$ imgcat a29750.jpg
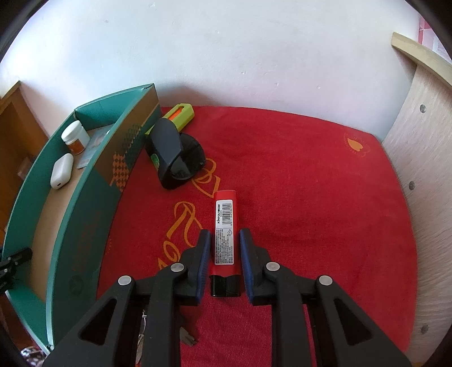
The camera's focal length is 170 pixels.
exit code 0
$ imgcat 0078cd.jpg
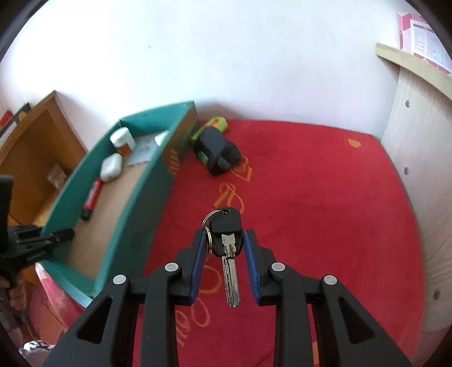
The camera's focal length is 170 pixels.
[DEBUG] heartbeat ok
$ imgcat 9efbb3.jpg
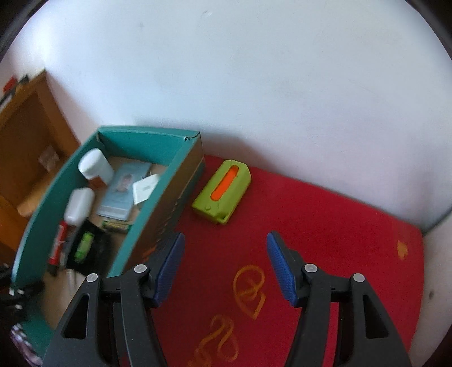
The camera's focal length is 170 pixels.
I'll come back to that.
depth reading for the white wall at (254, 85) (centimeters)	14.3
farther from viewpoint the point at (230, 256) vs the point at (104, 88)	point at (104, 88)
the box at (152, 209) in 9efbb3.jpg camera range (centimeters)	12.9
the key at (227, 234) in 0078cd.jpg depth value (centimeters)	11.7
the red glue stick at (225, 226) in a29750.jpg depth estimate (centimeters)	11.5
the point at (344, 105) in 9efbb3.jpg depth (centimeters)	11.6
